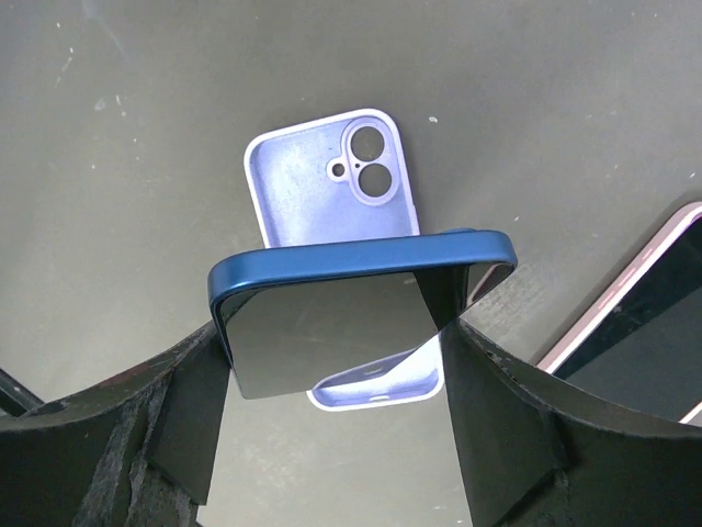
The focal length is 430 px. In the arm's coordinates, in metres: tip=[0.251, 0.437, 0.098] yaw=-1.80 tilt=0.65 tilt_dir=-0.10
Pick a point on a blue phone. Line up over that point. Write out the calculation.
Blue phone: pixel (329, 313)
Where the gripper would land: (340, 325)
Gap right in the picture ~ 0.002 m
Gap up in the picture ~ 0.018 m
Picture right, in the arm's axes = (cos(yaw), sin(yaw)) = (cos(-1.80), sin(-1.80)) = (-0.227, -0.974)
Picture up, in the arm's axes = (-sin(yaw), cos(yaw)) = (0.974, -0.227)
Move = gap right * picture right + gap up * picture up = 0.002 * (-0.227, -0.974) + 0.018 * (0.974, -0.227) = (0.017, -0.006) m
Goal = tip + move = (0.251, 0.437) + (0.017, -0.006) = (0.268, 0.431) m
Length of the move = sqrt(0.017**2 + (-0.006)**2) = 0.018 m
Lined up already (within 0.02 m)? 0.018 < 0.02, so yes
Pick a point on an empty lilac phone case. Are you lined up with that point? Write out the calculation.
Empty lilac phone case: pixel (318, 181)
Where the gripper would land: (340, 325)
Gap right in the picture ~ -0.019 m
Gap up in the picture ~ 0.046 m
Picture right, in the arm's axes = (cos(yaw), sin(yaw)) = (cos(-1.80), sin(-1.80)) = (-0.227, -0.974)
Picture up, in the arm's axes = (-sin(yaw), cos(yaw)) = (0.974, -0.227)
Move = gap right * picture right + gap up * picture up = -0.019 * (-0.227, -0.974) + 0.046 * (0.974, -0.227) = (0.049, 0.008) m
Goal = tip + move = (0.251, 0.437) + (0.049, 0.008) = (0.300, 0.445) m
Length of the move = sqrt(0.049**2 + 0.008**2) = 0.050 m
Lined up (within 0.02 m)? 0.050 >= 0.02, so no
